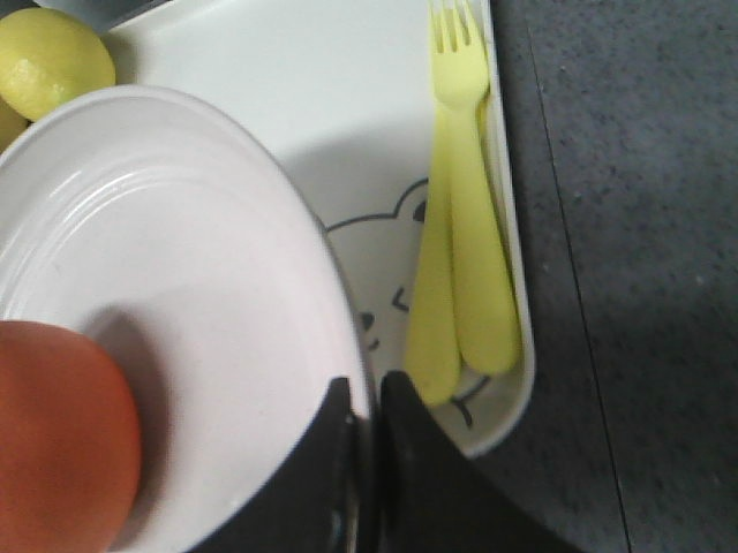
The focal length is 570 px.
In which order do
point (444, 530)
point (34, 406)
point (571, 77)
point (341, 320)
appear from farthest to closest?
point (571, 77) → point (34, 406) → point (341, 320) → point (444, 530)

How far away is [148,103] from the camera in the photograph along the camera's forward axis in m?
0.149

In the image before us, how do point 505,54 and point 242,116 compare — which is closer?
point 505,54

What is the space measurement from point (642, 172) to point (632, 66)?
0.047m

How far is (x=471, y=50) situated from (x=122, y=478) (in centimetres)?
20.8

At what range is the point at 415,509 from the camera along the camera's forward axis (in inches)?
2.72

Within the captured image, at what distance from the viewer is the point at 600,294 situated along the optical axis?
20.6 cm

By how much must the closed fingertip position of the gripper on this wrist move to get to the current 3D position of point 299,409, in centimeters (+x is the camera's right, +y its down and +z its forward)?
(-1.9, 0.3, 2.0)

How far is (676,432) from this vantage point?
0.599 feet

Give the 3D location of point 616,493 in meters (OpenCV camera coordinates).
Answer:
(0.081, 0.074, 0.185)

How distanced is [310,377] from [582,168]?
5.76 inches

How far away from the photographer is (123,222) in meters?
0.173

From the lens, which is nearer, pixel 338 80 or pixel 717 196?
pixel 717 196

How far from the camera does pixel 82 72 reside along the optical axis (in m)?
0.329

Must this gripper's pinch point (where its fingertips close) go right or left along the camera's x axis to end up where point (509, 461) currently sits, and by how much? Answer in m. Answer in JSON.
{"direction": "right", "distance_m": 0.048}

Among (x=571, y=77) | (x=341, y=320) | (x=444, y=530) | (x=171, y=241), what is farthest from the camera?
(x=571, y=77)

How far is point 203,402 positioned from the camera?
0.500ft

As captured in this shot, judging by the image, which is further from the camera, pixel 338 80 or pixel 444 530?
pixel 338 80

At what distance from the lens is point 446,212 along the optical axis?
23.1 centimetres

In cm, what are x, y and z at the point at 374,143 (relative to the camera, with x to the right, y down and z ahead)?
(0.4, -5.7, 26.8)

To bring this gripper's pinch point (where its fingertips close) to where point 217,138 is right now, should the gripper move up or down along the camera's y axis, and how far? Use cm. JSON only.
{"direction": "up", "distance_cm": 6.3}

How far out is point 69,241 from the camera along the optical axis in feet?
0.601

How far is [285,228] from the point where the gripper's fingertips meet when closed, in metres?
0.052

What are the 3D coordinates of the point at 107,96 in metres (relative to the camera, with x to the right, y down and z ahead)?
(-0.068, -0.044, 0.152)

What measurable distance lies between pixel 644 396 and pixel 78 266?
188 millimetres

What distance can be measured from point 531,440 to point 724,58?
6.23 inches

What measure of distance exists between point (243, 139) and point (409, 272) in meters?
0.118
